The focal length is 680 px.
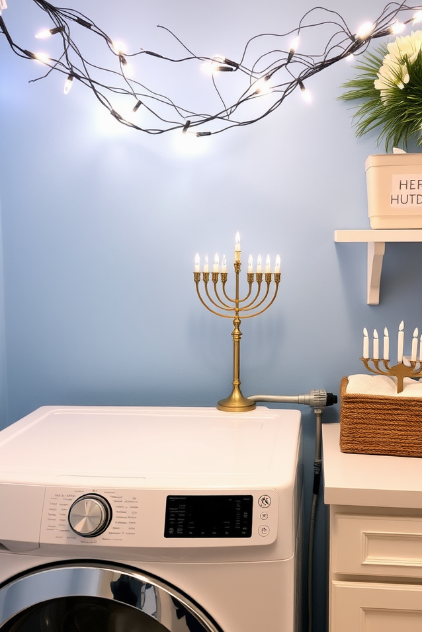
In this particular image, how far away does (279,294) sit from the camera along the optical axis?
6.31 feet

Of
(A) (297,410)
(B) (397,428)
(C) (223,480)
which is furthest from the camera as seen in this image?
(A) (297,410)

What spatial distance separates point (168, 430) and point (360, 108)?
3.31 ft

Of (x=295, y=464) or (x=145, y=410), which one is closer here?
(x=295, y=464)

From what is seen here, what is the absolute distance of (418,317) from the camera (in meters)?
1.87

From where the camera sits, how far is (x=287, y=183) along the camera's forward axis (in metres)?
1.89

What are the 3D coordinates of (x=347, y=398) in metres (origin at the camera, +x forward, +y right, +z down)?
(1.60, 0.33, 0.20)

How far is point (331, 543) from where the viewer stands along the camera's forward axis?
143cm

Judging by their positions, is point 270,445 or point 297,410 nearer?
point 270,445

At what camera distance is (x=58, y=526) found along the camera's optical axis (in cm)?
129

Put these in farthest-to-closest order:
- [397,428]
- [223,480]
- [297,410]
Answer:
[297,410], [397,428], [223,480]

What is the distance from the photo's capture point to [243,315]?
1934 millimetres

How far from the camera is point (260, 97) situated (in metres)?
1.88

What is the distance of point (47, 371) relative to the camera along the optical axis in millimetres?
2038

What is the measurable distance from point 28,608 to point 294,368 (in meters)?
0.95

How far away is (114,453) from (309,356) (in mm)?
697

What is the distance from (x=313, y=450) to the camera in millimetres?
1937

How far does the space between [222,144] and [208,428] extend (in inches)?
31.3

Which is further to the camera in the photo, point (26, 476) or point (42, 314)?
point (42, 314)

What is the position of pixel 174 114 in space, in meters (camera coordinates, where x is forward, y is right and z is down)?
(1.91, -0.10, -0.57)

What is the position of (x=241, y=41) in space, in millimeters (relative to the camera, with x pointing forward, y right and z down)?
(1885, 86, -760)

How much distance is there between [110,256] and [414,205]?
869 millimetres

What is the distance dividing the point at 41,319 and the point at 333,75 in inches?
42.8
